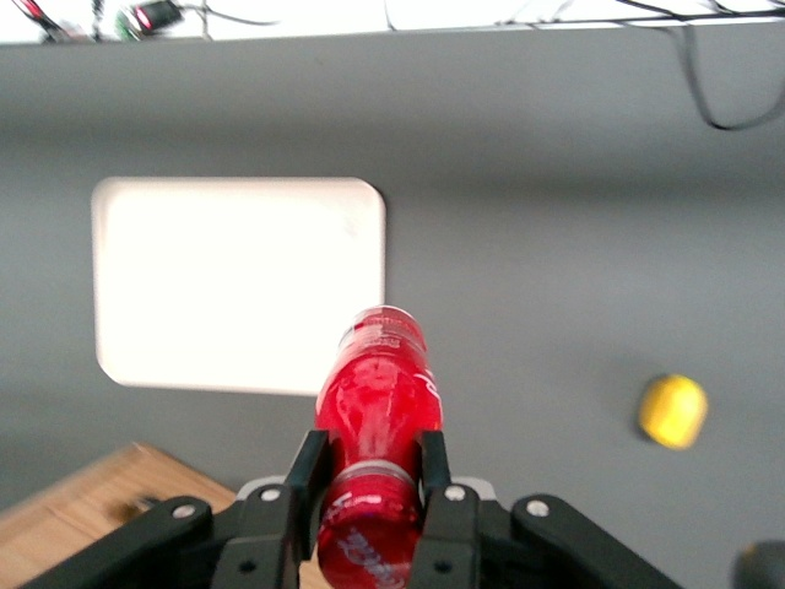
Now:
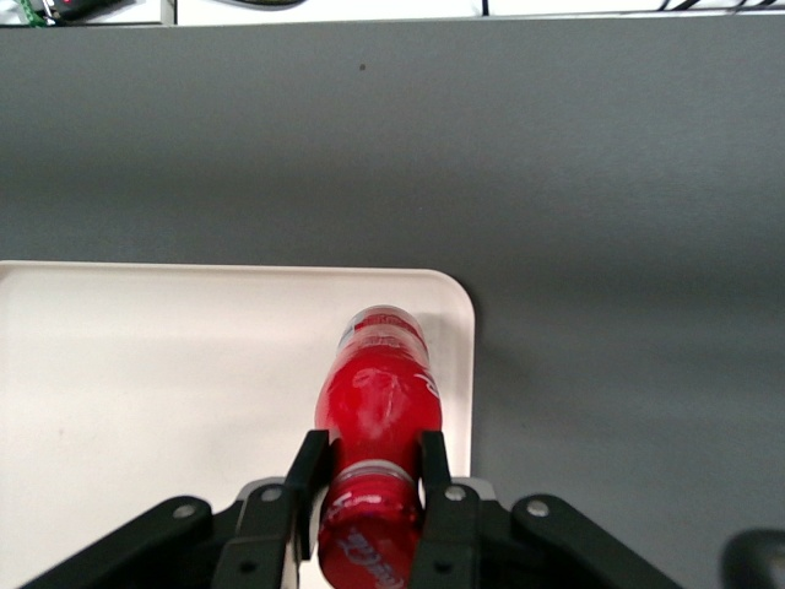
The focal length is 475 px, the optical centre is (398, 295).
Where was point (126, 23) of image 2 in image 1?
[177, 40]
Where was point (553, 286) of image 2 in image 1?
[427, 194]
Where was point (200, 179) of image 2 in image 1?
[225, 135]
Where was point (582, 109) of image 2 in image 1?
[444, 89]
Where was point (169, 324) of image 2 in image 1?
[210, 220]
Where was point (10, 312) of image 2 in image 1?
[118, 215]
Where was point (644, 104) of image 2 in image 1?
[480, 85]
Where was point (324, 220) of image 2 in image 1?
[296, 157]
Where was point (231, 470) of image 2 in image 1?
[247, 303]
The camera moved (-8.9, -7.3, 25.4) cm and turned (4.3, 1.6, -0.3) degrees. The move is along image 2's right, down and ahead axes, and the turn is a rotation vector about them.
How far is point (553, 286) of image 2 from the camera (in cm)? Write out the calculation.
Match in image 1: (427, 194)
Lens distortion: small
With the camera's turn undone = (427, 194) rotated by (-4.3, -1.6, 0.3) degrees = (414, 231)
Parallax in x = 414 - 553 = -139 px
Pixels from centre = 414 - 398 = 16 px
Depth = (focal length * move right - pixels from centre * move ahead) / parallax = (475 * (-8.9) - 16 * 25.4) / (-139) = (-4227.5 - 406.4) / (-139) = -4633.9 / (-139) = 33.3 cm
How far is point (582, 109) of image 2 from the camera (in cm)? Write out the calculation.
Match in image 1: (444, 89)
Lens distortion: small
With the camera's turn undone = (444, 89) rotated by (-4.3, -1.6, 0.3) degrees = (430, 131)
Parallax in x = 430 - 582 = -152 px
Pixels from centre = 430 - 398 = 32 px
Depth = (focal length * move right - pixels from centre * move ahead) / parallax = (475 * (-8.9) - 32 * 25.4) / (-152) = (-4227.5 - 812.8) / (-152) = -5040.3 / (-152) = 33.2 cm
